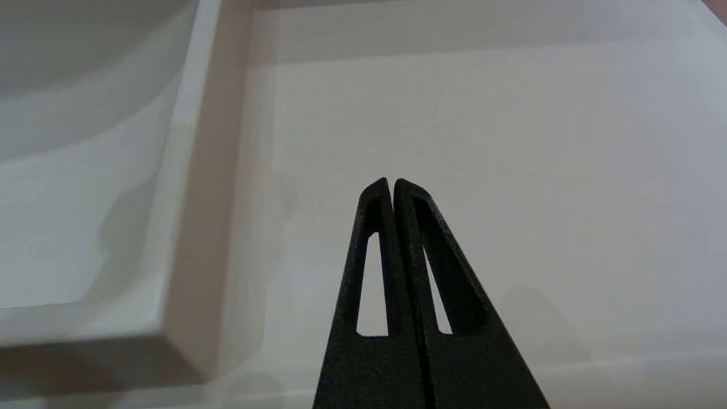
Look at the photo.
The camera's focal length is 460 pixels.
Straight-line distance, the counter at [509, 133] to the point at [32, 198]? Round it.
35 cm

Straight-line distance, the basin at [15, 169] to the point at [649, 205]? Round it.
46 cm

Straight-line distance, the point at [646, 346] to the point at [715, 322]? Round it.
4 cm

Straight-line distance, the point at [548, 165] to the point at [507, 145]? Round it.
3 cm

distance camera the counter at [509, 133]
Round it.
31 cm

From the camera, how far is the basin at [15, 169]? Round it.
36 cm

